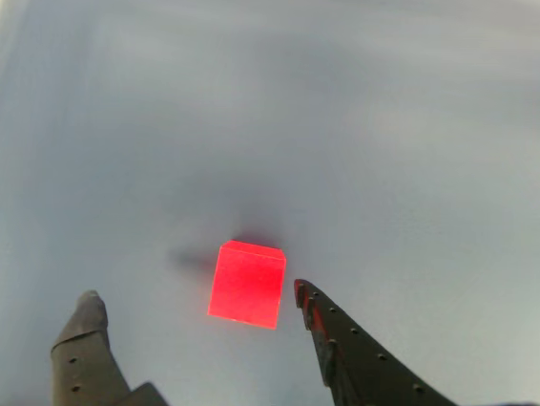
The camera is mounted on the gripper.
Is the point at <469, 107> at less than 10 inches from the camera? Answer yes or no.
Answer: Yes.
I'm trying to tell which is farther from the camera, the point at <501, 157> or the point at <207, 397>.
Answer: The point at <501, 157>.
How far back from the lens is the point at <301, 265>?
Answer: 6 inches.
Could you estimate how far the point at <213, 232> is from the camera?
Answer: 6 inches.
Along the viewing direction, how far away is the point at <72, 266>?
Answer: 5 inches.
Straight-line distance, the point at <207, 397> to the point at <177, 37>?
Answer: 9 inches.
